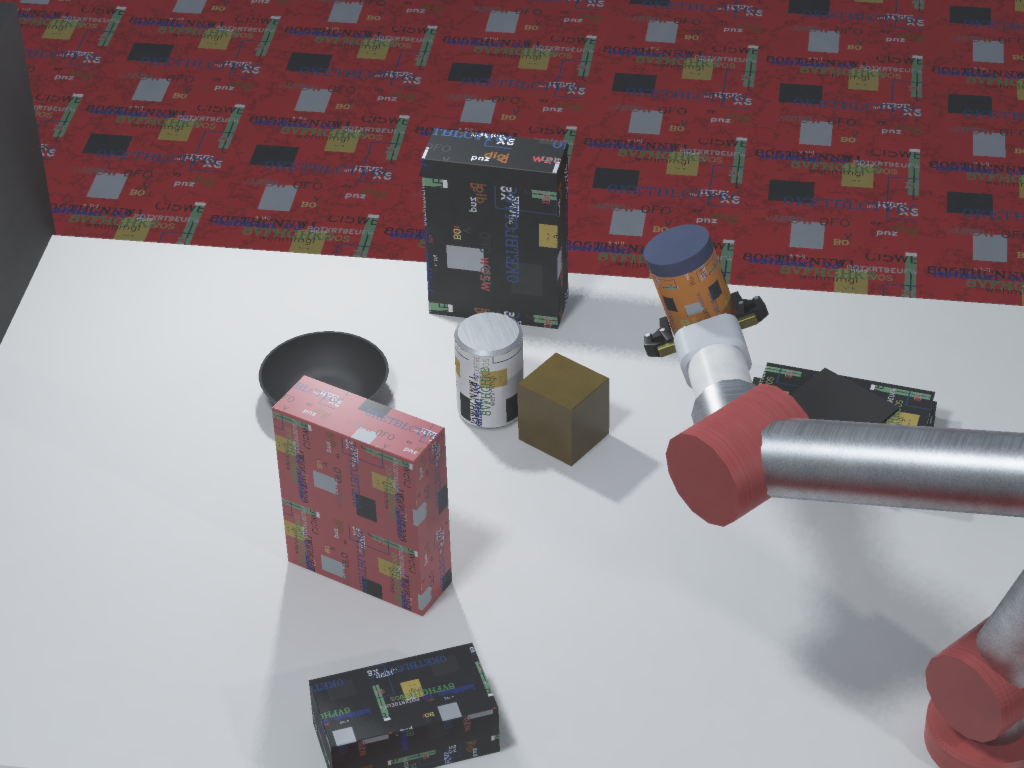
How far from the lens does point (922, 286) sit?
4.071m

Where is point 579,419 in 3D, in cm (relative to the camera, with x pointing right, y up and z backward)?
(7.2, -3.8, -261.4)

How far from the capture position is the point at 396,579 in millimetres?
2462

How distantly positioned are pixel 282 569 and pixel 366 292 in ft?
1.524

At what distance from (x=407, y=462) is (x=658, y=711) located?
34.2 cm

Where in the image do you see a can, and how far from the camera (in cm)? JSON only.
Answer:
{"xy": [488, 369], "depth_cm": 263.4}

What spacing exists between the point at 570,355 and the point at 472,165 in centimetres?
25.1

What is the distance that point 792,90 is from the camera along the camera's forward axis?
452.3 cm

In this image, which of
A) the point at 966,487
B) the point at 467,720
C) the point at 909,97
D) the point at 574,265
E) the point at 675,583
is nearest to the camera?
the point at 966,487

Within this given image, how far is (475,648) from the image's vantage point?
96.11 inches

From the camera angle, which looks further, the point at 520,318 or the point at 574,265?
the point at 574,265

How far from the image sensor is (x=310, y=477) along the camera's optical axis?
243.7 cm

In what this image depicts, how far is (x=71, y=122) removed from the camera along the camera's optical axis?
4485mm

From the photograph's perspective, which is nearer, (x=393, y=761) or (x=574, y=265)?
(x=393, y=761)

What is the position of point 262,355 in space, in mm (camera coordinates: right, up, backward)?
(-284, 32, -2796)

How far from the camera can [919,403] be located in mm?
2643

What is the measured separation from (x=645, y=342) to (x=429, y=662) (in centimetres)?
36.8

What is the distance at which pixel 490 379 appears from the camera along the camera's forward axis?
264.3 cm
